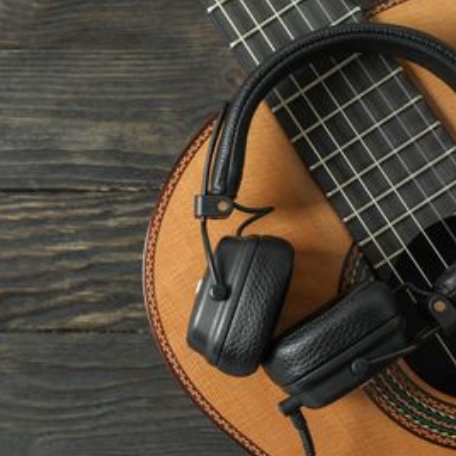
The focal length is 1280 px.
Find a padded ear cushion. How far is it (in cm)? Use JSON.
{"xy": [257, 307], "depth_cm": 56.7}
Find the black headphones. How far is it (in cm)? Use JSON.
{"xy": [271, 259], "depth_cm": 56.8}
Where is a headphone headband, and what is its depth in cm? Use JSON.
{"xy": [455, 79], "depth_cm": 57.4}
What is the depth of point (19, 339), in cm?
74.7
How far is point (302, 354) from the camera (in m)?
0.56
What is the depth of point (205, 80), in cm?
74.9
